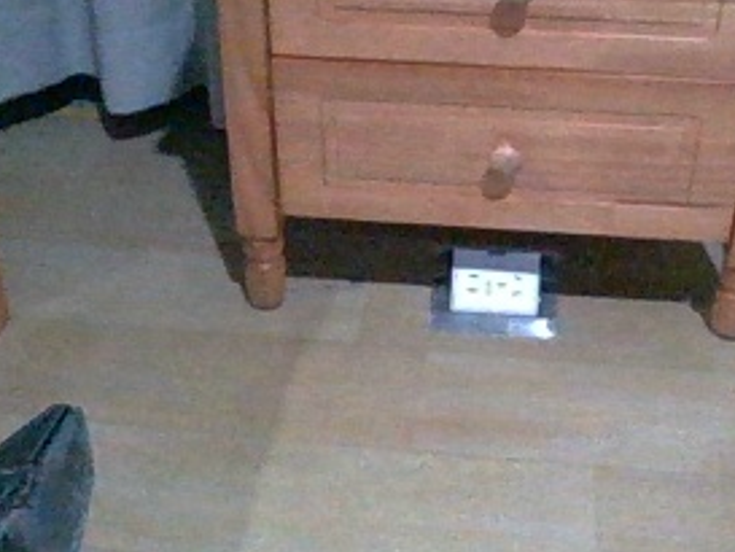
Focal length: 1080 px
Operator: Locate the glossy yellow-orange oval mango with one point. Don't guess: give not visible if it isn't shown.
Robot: not visible
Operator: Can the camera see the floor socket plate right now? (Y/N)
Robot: Y
